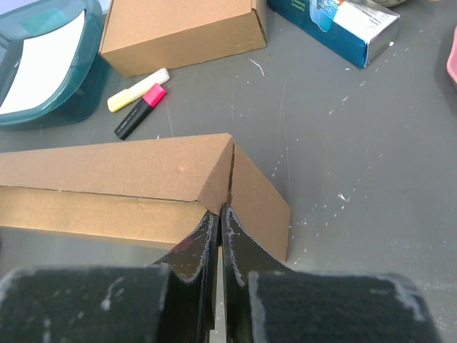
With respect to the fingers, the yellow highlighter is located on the left.
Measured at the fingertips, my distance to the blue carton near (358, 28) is 28.8 centimetres.
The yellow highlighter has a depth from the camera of 46.1 centimetres.
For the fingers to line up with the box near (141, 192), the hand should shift 4.1 centimetres left.
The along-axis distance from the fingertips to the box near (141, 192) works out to 0.6 centimetres.
